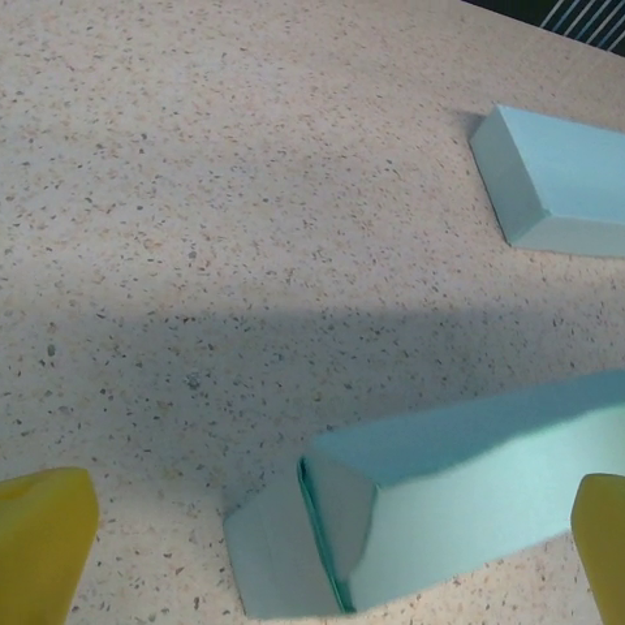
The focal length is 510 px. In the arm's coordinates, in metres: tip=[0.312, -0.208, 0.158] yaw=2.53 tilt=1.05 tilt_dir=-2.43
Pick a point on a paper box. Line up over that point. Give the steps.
Paper box: pixel (397, 504)
Spot straight below the gripper: (195, 556)
Offset right in the image ~ 0.028 m
Offset up in the image ~ 0.005 m
Image right, in the arm's axes = (cos(yaw), sin(yaw)) = (cos(2.53), sin(2.53)) = (-0.819, 0.574)
Image up, in the arm's axes = (-sin(yaw), cos(yaw)) = (-0.574, -0.819)
Move = offset right * image right + offset up * image up = 0.028 * (-0.819, 0.574) + 0.005 * (-0.574, -0.819) = (-0.026, 0.012) m
Target = tip + move = (0.312, -0.208) + (-0.026, 0.012) = (0.286, -0.196) m
Length of the move = sqrt((-0.026)**2 + 0.012**2) = 0.029 m
Already lined up (within 0.02 m)? 0.029 >= 0.02, so no
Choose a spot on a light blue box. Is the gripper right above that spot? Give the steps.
Light blue box: pixel (574, 188)
Spot straight below the gripper: (195, 556)
Offset right in the image ~ 0.231 m
Offset up in the image ~ 0.251 m
Image right, in the arm's axes = (cos(yaw), sin(yaw)) = (cos(2.53), sin(2.53)) = (-0.819, 0.574)
Image up, in the arm's axes = (-sin(yaw), cos(yaw)) = (-0.574, -0.819)
Move = offset right * image right + offset up * image up = 0.231 * (-0.819, 0.574) + 0.251 * (-0.574, -0.819) = (-0.333, -0.073) m
Target = tip + move = (0.312, -0.208) + (-0.333, -0.073) = (-0.021, -0.281) m
Length of the move = sqrt((-0.333)**2 + (-0.073)**2) = 0.341 m
Lined up (within 0.02 m)? 0.341 >= 0.02, so no
